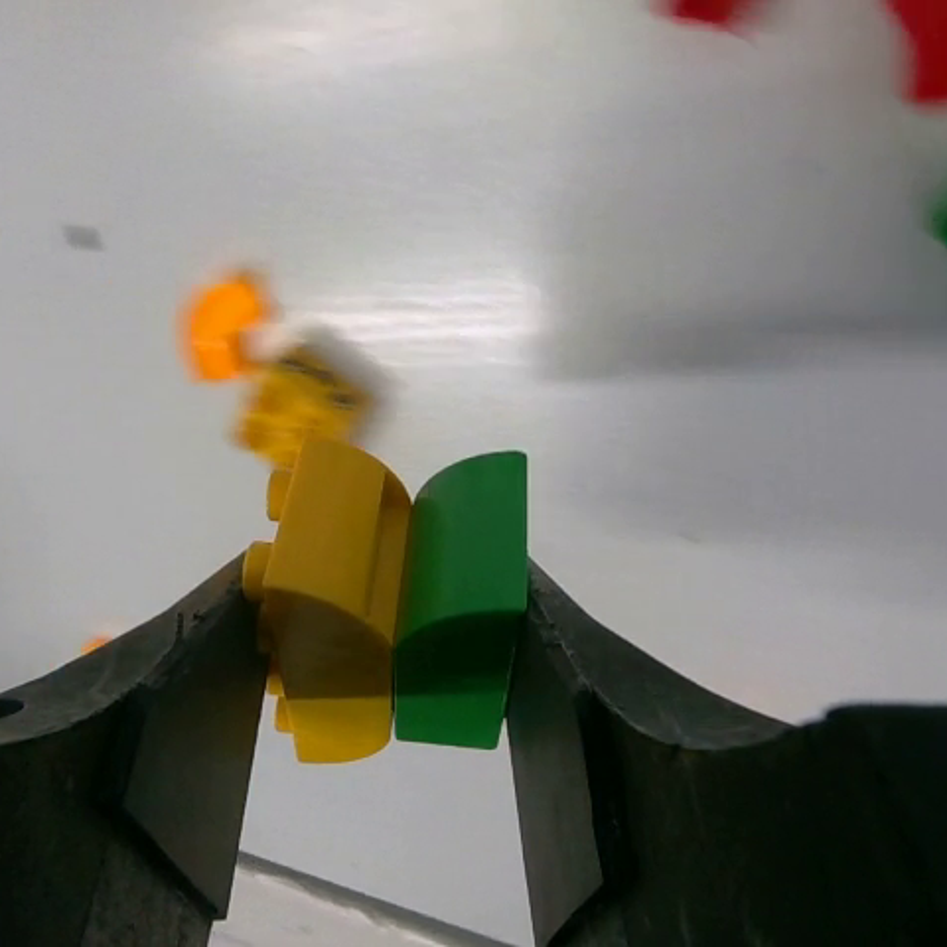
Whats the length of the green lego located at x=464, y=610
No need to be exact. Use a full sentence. Taking its longest dimension, the green lego located at x=464, y=610 measures about 0.05 m.
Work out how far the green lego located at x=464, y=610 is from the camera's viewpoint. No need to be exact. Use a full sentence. From the viewpoint of this photo, the green lego located at x=464, y=610 is 0.11 m away.
